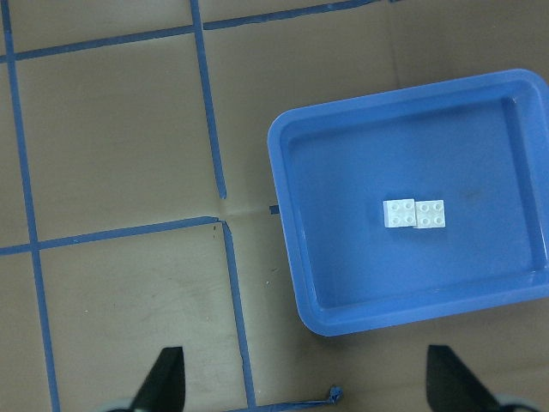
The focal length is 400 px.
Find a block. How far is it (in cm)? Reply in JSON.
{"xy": [399, 212], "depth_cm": 46.9}
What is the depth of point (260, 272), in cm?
49.0
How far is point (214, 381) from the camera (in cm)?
48.7
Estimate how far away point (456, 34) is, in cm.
49.4
